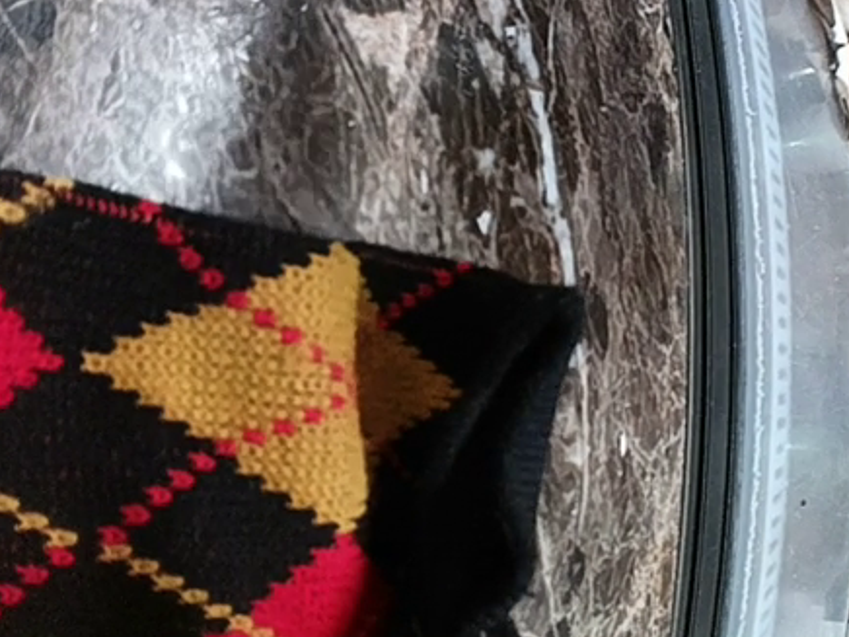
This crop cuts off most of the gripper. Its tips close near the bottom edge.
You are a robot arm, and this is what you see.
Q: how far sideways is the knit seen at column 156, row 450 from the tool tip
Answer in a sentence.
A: Measured left/right from the fingertips, the knit seen at column 156, row 450 sits 1.2 inches to the left.
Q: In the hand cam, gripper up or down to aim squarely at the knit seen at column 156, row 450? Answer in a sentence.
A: To be aimed dead at the knit seen at column 156, row 450, I should move in my camera view up.
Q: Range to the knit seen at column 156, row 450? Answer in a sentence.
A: The distance from the camera to the knit seen at column 156, row 450 is 2.5 inches.
